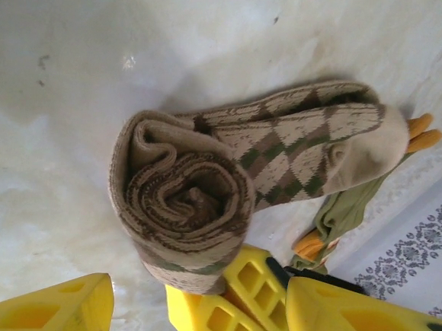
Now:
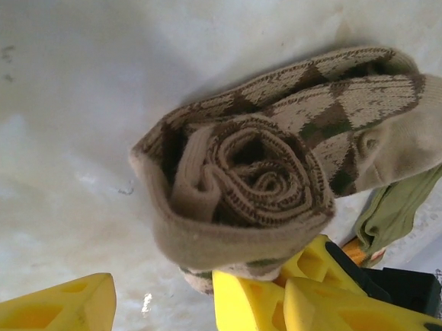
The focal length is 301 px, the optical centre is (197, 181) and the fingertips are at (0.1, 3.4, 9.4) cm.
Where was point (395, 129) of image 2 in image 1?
[355, 145]
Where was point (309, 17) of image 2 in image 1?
[293, 40]
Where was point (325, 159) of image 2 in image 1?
[304, 165]
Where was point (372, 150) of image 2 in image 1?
[339, 160]
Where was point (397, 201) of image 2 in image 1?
[352, 196]
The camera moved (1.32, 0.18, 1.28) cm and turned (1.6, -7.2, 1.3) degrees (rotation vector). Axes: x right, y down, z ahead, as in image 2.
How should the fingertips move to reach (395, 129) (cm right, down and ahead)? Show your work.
In image 1: (355, 145)
Lens distortion: too large to triangulate
Estimated depth ≈ 12.2 cm
Right of the camera = (x − centre x) × depth / focal length = (395 − 197) × 12.2 / 301 = 8.0 cm
Down from the camera = (y − centre y) × depth / focal length = (129 − 181) × 12.2 / 301 = -2.1 cm
Offset = (right, down, depth) − fingertips = (8.0, -2.1, 12.2) − (0.1, 3.4, 9.4) = (7.9, -5.5, 2.8) cm
Between the fingers? no
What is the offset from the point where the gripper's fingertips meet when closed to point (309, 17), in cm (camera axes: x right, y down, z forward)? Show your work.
In image 1: (293, 40)
Lens distortion: small
With the camera's turn undone = (293, 40) rotated by (-1.6, 7.2, -1.3) degrees = (332, 41)
Disparity in y = 41 − 17 = 24 px
Pixels from centre = 41 − 181 = -140 px
Depth = (focal length × move down − pixels from centre × move ahead) / disparity = (301 × 0.18 − (-140) × 1.28) / 24 = (54.18 − (-179.2)) / 24 = 233.38 / 24 = 9.7 cm
Right of the camera = (x − centre x) × depth / focal length = (309 − 197) × 9.7 / 301 = 3.6 cm
Down from the camera = (y − centre y) × depth / focal length = (17 − 181) × 9.7 / 301 = -5.3 cm
Offset = (right, down, depth) − fingertips = (3.6, -5.3, 9.7) − (0.1, 3.4, 9.4) = (3.5, -8.7, 0.3) cm
Between the fingers? no
